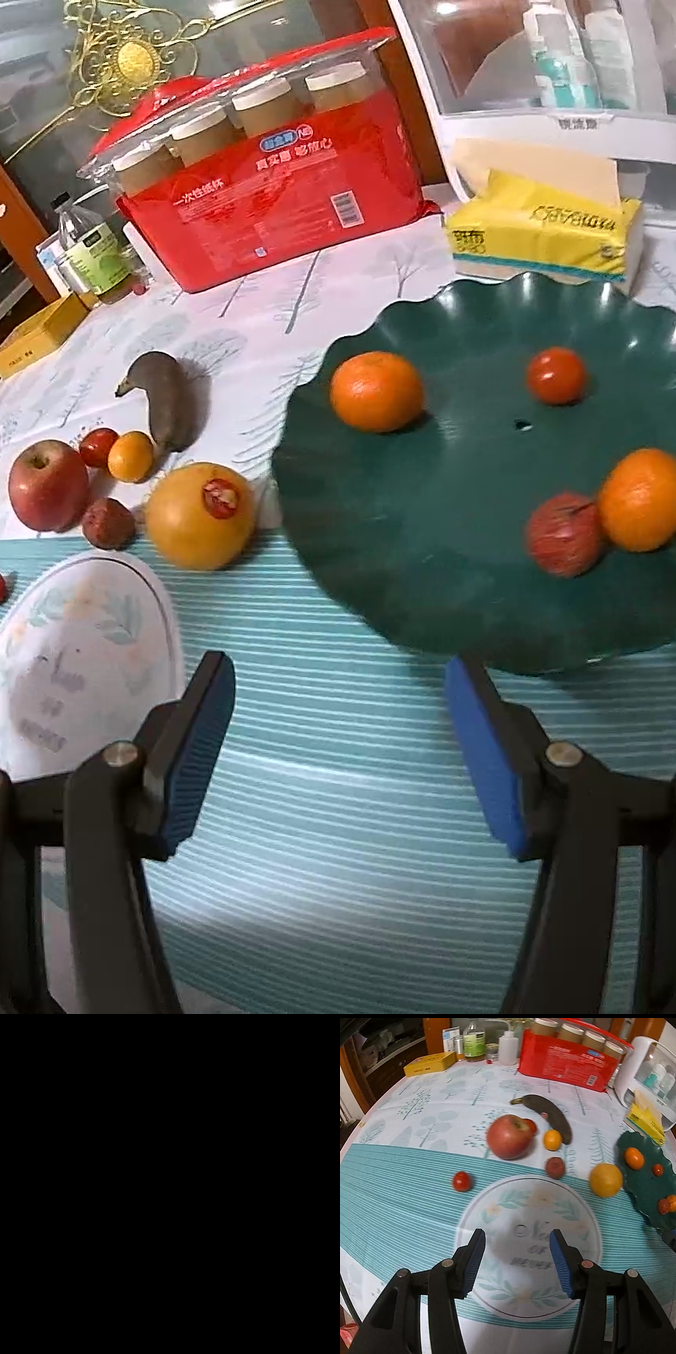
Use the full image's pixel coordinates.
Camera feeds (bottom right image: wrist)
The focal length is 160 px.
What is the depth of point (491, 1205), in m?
0.209
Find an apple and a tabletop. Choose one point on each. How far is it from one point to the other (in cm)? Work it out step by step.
Apple: pixel (509, 1137), depth ≈ 19.5 cm
Tabletop: pixel (534, 1250), depth ≈ 19.0 cm
Offset in the image plane ≈ 14.7 cm
Depth offset = 19.5 - 19.0 = 0.5 cm
Straight-line distance = √(offset in the image plane² + depth offset²) = √(14.7² + 0.5²) = 14.7 cm
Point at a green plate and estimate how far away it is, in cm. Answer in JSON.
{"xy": [650, 1183], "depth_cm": 24.7}
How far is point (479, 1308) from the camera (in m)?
0.154
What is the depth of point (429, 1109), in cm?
28.1
